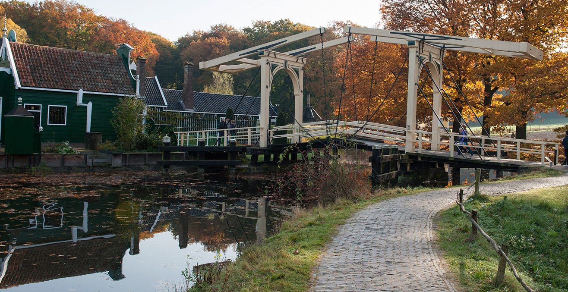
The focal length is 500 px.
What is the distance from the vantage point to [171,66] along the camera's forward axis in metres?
57.9

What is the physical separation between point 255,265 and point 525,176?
11.7 meters

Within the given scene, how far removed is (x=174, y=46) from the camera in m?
61.4

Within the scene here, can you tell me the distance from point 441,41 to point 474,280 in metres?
12.3

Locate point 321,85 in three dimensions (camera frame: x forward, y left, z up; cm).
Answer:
(4265, -321, 517)

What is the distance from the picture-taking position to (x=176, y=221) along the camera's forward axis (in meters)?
11.8

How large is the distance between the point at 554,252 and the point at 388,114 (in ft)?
55.9

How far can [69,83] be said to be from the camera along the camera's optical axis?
25.7 meters

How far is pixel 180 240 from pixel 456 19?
53.6ft

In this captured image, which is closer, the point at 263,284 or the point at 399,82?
the point at 263,284

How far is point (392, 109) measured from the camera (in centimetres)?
2377

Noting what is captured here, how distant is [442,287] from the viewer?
5.54 metres

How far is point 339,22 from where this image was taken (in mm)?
42134

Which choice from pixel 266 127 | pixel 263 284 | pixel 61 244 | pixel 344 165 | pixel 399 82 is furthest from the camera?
pixel 399 82

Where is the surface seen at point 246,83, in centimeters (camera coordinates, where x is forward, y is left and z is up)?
(5272, 390, 660)

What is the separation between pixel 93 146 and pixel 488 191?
1895cm

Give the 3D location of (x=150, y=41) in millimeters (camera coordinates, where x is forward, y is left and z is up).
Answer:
(55009, 14468, 11363)

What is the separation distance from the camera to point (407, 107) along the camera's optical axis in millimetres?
16707

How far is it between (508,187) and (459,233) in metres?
5.88

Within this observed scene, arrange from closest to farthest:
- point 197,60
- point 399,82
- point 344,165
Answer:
point 344,165 < point 399,82 < point 197,60

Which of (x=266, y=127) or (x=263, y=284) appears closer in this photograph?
(x=263, y=284)

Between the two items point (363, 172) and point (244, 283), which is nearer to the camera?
point (244, 283)

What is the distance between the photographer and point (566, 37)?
2090cm
